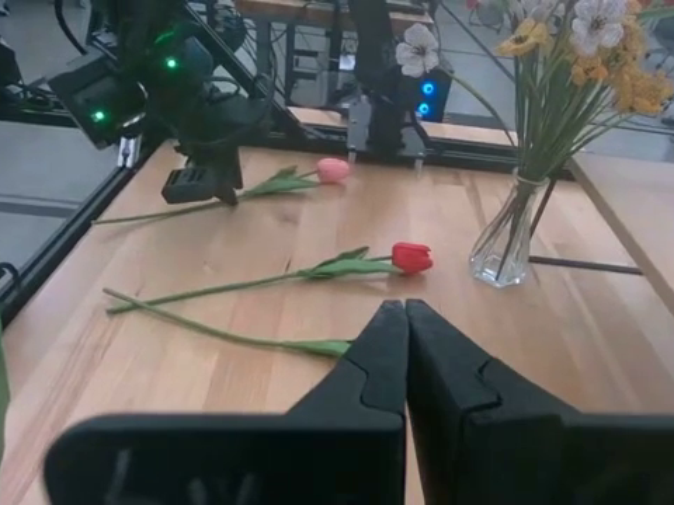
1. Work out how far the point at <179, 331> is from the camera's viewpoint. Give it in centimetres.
I'd say 41.4 centimetres.
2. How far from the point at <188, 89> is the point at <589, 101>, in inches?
Straight line: 15.1 inches.
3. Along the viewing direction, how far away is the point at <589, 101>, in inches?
14.2 inches from the camera.
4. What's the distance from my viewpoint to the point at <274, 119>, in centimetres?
About 70.2 centimetres.
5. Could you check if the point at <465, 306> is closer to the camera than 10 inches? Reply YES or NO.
NO.
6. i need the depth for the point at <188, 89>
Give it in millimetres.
The camera is 482 millimetres from the point at <188, 89>.
